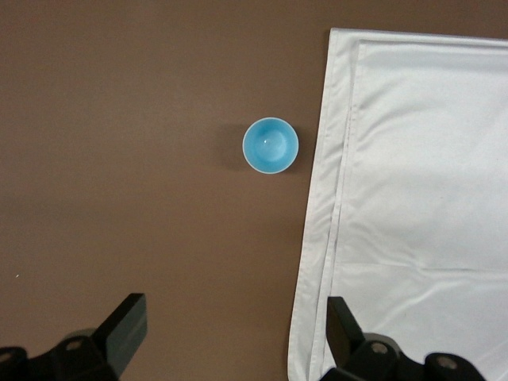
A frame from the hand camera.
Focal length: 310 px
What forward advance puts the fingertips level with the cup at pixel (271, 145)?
34.9 cm
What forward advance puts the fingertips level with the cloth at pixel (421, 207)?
34.3 cm
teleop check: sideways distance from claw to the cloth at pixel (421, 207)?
Right by 28.3 cm
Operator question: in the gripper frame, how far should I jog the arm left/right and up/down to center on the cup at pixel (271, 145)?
Right by 3.3 cm / up by 11.1 cm
